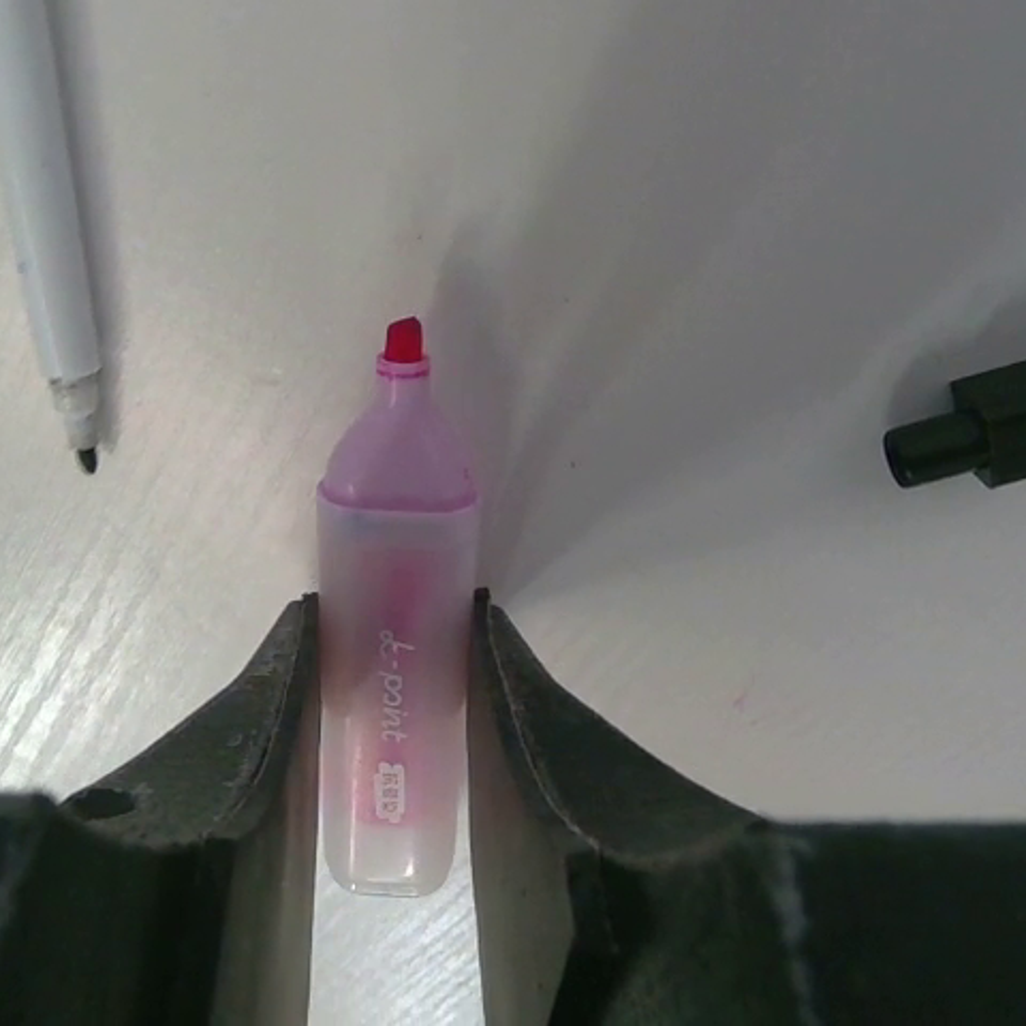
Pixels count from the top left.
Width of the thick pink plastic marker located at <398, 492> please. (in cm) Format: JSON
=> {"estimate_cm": 2.2}
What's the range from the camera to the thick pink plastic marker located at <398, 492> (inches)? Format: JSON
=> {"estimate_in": 5.0}
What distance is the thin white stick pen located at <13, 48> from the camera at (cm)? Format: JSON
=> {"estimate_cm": 11.8}
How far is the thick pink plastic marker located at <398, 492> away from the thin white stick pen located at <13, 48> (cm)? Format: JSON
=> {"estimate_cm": 7.6}
